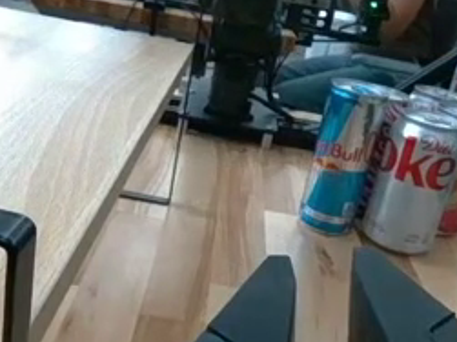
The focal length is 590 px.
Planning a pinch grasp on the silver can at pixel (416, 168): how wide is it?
~6.5 cm
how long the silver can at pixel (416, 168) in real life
~12.5 cm
